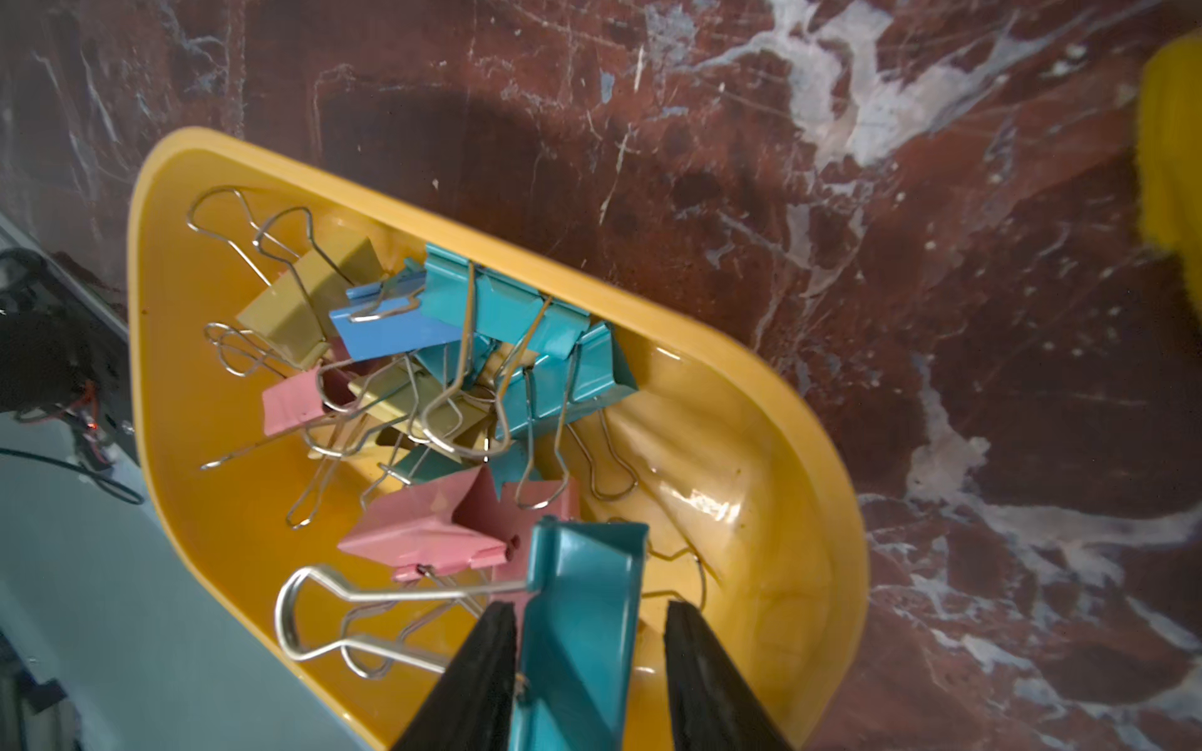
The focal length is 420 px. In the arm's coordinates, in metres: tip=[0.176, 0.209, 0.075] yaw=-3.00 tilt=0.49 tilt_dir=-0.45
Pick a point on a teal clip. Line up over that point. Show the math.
Teal clip: at (584, 649)
Going straight down, the gripper lands at: (589, 618)
Offset right in the picture ≈ 0.003 m
Offset up in the picture ≈ 0.002 m
Picture right, in the arm's axes = (cos(yaw), sin(yaw)) = (cos(-3.00), sin(-3.00)) = (-0.990, -0.141)
Picture up, in the arm's axes = (-sin(yaw), cos(yaw)) = (0.141, -0.990)
Move = offset right × picture right + offset up × picture up = 0.003 × (-0.990, -0.141) + 0.002 × (0.141, -0.990) = (-0.003, -0.002) m
New position = tip + move = (0.176, 0.209) + (-0.003, -0.002) = (0.173, 0.207) m
Distance to move = √((-0.003)² + (-0.002)²) = 0.004 m
Lined up already (within 0.02 m)? 0.004 < 0.02, so yes
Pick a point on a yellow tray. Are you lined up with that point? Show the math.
Yellow tray: at (181, 364)
Going straight down, the gripper lands at: (589, 618)
Offset right in the picture ≈ -0.189 m
Offset up in the picture ≈ 0.038 m
Picture right, in the arm's axes = (cos(yaw), sin(yaw)) = (cos(-3.00), sin(-3.00)) = (-0.990, -0.141)
Picture up, in the arm's axes = (-sin(yaw), cos(yaw)) = (0.141, -0.990)
Move = offset right × picture right + offset up × picture up = -0.189 × (-0.990, -0.141) + 0.038 × (0.141, -0.990) = (0.192, -0.011) m
New position = tip + move = (0.176, 0.209) + (0.192, -0.011) = (0.368, 0.198) m
Distance to move = √(0.192² + (-0.011)²) = 0.192 m
Lined up (within 0.02 m)? 0.192 ≥ 0.02, so no
